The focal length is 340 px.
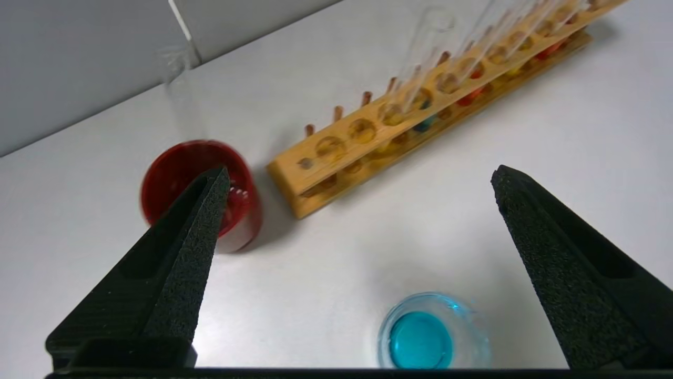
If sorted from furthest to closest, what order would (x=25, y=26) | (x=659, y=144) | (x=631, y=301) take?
(x=659, y=144)
(x=25, y=26)
(x=631, y=301)

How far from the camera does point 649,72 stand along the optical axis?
41.2 cm

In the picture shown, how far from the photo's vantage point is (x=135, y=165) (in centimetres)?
35.3

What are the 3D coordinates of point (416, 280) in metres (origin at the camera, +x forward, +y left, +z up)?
(0.322, -0.079, -0.089)

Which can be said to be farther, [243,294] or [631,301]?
[243,294]

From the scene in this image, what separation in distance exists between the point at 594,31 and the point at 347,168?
0.38 m

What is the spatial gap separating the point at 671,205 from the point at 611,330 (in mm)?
413

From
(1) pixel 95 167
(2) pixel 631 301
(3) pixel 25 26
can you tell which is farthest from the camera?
(1) pixel 95 167

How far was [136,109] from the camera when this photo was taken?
0.37 meters

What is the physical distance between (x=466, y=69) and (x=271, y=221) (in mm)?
226

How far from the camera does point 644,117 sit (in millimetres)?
390

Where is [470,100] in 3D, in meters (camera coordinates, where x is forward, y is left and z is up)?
(0.368, -0.149, 0.094)

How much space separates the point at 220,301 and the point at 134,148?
187 mm

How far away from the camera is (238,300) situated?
0.31 m

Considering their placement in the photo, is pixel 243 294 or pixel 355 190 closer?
pixel 243 294

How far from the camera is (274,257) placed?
0.33 meters

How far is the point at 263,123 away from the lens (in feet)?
1.22

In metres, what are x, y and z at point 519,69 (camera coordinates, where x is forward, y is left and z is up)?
(0.387, -0.215, 0.135)

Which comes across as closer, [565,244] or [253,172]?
[565,244]

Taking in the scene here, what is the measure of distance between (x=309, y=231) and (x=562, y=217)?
0.860 feet

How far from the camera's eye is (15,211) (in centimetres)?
33.4

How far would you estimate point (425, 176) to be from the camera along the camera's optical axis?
358 millimetres

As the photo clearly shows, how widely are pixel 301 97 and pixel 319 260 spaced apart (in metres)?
0.18
